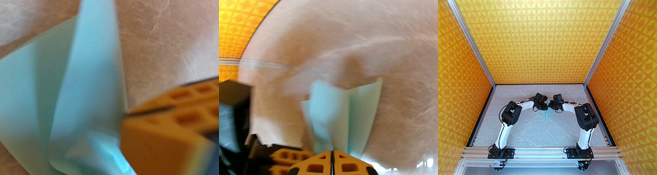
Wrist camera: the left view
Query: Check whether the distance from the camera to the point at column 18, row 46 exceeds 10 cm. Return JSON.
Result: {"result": false}
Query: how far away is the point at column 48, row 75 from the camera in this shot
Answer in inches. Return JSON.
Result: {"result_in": 2.9}
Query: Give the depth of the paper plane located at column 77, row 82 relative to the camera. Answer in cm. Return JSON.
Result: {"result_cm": 8.3}
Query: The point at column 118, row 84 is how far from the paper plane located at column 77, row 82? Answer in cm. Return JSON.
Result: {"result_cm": 2.6}
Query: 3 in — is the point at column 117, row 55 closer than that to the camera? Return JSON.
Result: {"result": false}
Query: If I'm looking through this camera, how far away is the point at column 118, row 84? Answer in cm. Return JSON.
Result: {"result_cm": 10.0}
